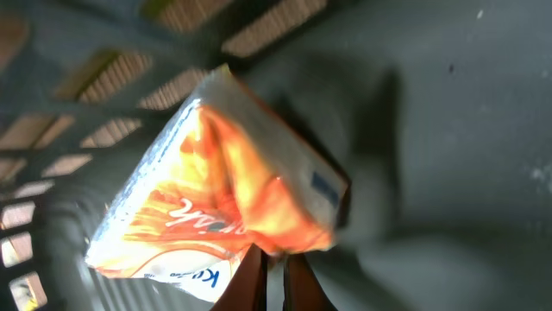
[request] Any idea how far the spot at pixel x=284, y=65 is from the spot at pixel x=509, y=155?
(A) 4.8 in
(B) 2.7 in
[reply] B
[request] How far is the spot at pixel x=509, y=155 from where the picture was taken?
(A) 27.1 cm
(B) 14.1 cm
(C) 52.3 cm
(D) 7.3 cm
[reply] D
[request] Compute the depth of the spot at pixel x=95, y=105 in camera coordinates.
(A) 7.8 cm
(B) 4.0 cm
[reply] A
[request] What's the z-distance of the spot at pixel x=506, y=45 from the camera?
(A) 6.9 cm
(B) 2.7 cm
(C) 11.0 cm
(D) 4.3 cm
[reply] A
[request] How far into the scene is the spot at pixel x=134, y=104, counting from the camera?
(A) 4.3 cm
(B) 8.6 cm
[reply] B
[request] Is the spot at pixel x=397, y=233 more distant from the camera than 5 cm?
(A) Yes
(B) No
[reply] A
